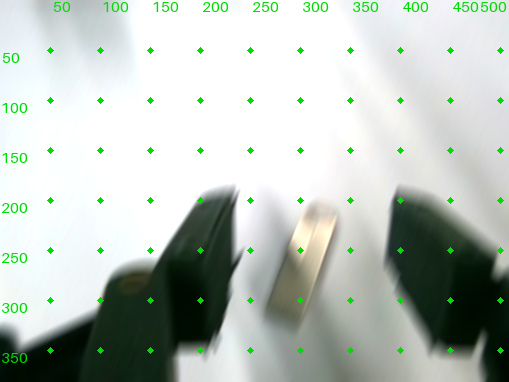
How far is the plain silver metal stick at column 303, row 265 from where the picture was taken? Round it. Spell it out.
twelve centimetres
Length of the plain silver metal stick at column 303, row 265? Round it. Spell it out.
four centimetres
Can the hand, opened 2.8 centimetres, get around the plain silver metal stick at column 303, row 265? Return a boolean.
true
